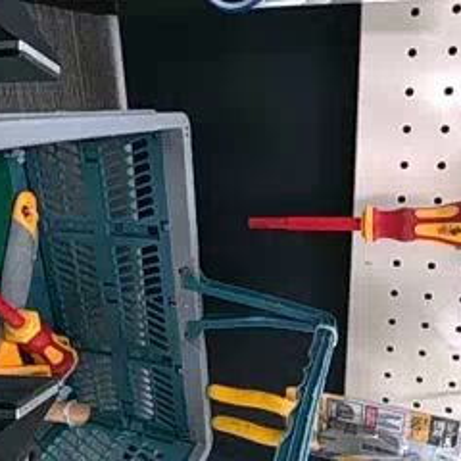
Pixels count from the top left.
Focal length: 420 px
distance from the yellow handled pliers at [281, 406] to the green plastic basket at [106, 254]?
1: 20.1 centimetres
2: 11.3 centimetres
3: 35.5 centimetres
1: 20.1 centimetres
